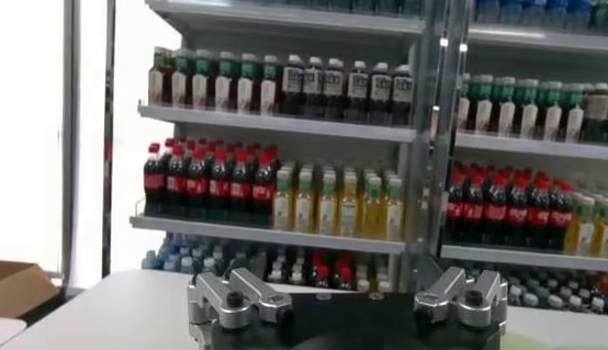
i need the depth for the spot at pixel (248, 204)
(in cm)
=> The depth is 118.5 cm.
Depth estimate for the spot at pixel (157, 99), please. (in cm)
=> Looks like 119.2 cm.
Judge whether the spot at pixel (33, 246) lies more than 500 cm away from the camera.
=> No.
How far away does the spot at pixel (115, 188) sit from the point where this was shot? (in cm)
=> 183.7 cm.
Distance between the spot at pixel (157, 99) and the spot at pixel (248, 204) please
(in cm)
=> Somewhere around 45.2 cm.
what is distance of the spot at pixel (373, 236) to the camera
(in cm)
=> Depth: 116.2 cm.
